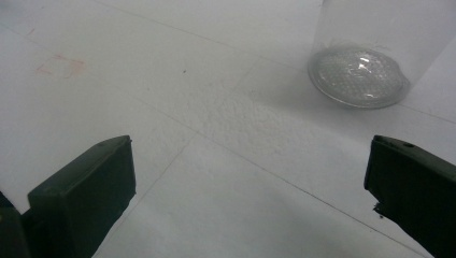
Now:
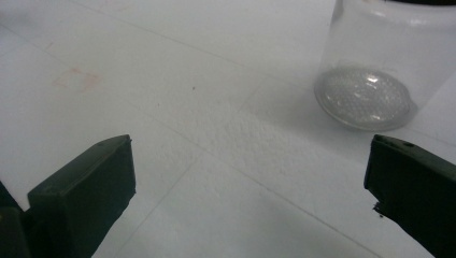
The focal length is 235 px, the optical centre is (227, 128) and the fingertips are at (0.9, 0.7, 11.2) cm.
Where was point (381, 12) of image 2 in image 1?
out of view
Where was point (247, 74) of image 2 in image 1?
[239, 56]
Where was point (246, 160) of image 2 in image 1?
[240, 141]
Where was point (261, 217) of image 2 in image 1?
[257, 197]
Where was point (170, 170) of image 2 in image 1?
[162, 153]
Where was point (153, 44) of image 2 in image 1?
[141, 28]
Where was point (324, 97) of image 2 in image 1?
[318, 76]
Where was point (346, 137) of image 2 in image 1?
[341, 115]
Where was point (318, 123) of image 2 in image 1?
[313, 102]
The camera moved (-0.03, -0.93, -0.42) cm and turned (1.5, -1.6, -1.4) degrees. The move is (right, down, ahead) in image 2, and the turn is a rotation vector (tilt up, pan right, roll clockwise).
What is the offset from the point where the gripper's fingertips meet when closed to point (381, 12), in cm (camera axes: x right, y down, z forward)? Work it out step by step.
Match in image 1: out of view, so can't triangulate
Estimated depth ≈ 15.0 cm
Right of the camera ≈ 10.0 cm
Down from the camera ≈ -7.5 cm
Offset = (right, down, depth) - fingertips = (10.0, -7.5, 15.0) - (0.9, 0.7, 11.2) = (9.1, -8.2, 3.8) cm
Between the fingers? no
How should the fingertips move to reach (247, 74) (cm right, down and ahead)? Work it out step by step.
Match in image 1: (239, 56)
Lens distortion: small
With the camera's turn undone = (239, 56) rotated by (-1.5, 1.6, 1.4) degrees = (247, 63)
Disparity in y = 63 - 74 = -11 px
Pixels from centre = 63 - 128 = -65 px
Depth = (focal length * move down - pixels from centre * move ahead) / disparity = (235 * (-0.93) - (-65) * (-0.42)) / (-11) = (-218.55 - 27.3) / (-11) = -245.85 / (-11) = 22.3 cm
Right of the camera = (x - centre x) * depth / focal length = (247 - 227) * 22.3 / 235 = 1.9 cm
Down from the camera = (y - centre y) * depth / focal length = (74 - 128) * 22.3 / 235 = -5.1 cm
Offset = (right, down, depth) - fingertips = (1.9, -5.1, 22.3) - (0.9, 0.7, 11.2) = (1.0, -5.8, 11.1) cm
Between the fingers? no
